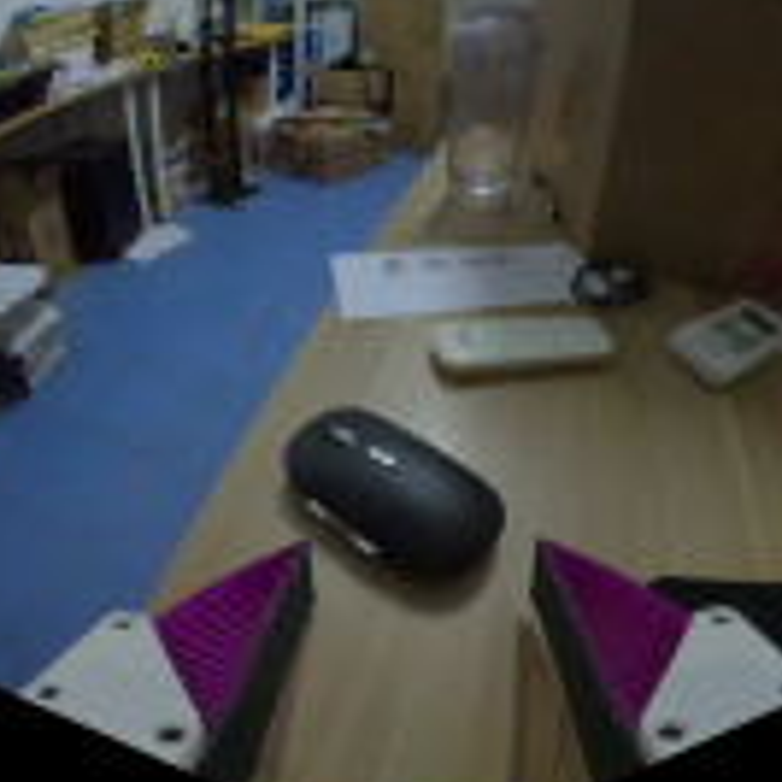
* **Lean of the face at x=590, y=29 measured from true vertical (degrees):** 1
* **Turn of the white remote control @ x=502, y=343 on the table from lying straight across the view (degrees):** 8
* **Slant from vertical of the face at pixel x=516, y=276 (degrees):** 90
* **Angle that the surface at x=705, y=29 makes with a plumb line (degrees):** 1
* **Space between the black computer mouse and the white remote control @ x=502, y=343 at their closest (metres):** 0.072
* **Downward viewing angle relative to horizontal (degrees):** 43
